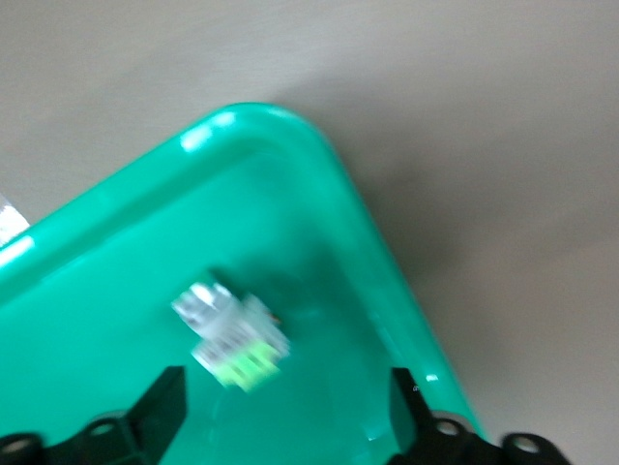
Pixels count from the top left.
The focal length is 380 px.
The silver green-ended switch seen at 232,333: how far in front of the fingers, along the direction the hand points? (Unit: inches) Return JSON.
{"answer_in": 1.3}
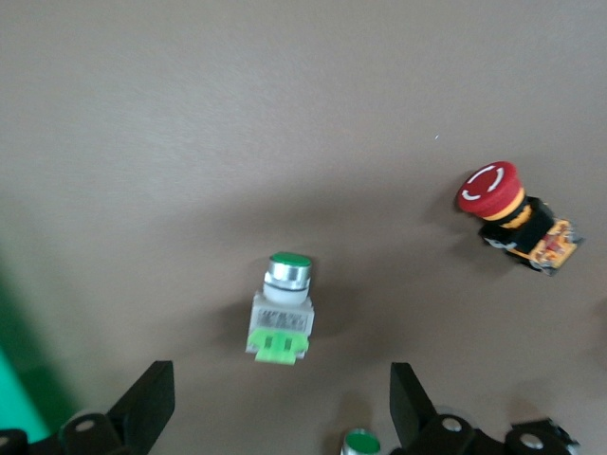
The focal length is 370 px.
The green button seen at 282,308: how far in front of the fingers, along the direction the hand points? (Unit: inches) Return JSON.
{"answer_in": 2.3}
